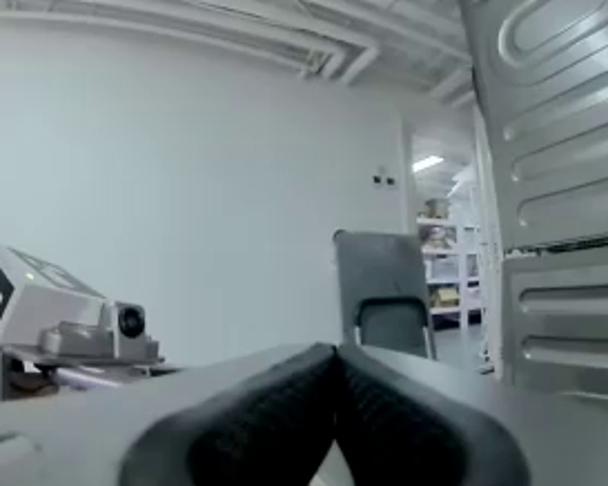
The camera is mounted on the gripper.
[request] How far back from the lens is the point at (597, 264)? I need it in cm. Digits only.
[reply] 46.7
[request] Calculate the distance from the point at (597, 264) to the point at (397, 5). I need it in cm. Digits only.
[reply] 178.3
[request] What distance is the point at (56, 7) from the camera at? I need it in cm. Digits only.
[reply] 152.3
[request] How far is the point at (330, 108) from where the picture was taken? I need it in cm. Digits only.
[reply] 225.9
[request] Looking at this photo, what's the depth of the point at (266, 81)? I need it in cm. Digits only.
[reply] 211.0
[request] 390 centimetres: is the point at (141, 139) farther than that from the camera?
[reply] No
